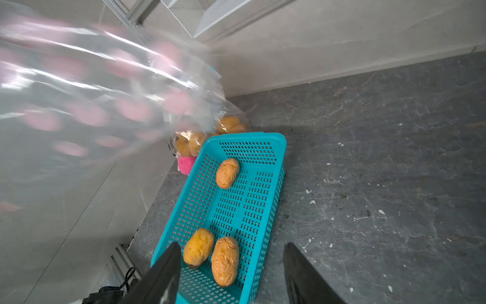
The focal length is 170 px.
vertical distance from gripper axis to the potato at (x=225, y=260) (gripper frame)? 262 millimeters down
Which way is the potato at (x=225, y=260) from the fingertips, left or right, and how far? 20 millimeters left
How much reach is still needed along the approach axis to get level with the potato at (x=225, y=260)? about 164 millimeters
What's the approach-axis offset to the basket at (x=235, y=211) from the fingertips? about 281 millimeters
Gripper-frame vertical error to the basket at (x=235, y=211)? 250 millimeters down
